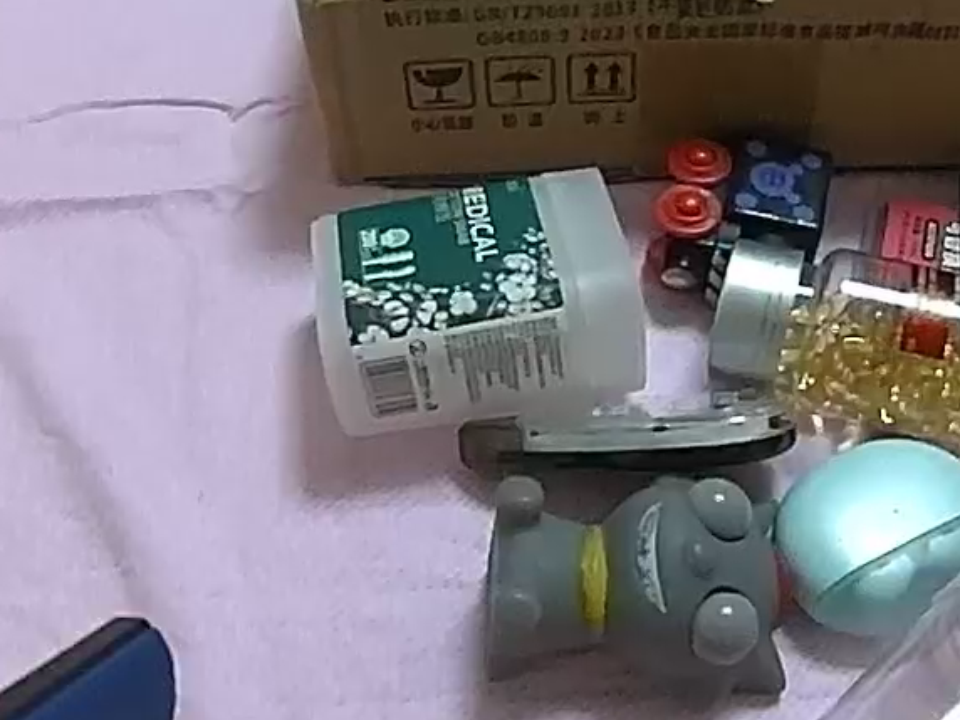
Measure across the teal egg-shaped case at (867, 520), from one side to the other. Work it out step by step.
True size: about 4.5 cm
Opposite edges: (816, 465), (935, 594)
Size in pixels = sqrt((935 - 816)^2 + (594 - 465)^2) = 176 px
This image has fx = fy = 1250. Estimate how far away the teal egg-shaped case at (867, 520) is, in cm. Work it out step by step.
Depth = focal length * true size / size in pixels = 1250 * 4.5 / 176 = 32.0 cm
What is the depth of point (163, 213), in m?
0.391
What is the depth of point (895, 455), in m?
0.313
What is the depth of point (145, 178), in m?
0.402
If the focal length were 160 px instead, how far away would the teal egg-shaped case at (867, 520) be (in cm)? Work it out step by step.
Depth = focal length * true size / size in pixels = 160 * 4.5 / 176 = 4.1 cm
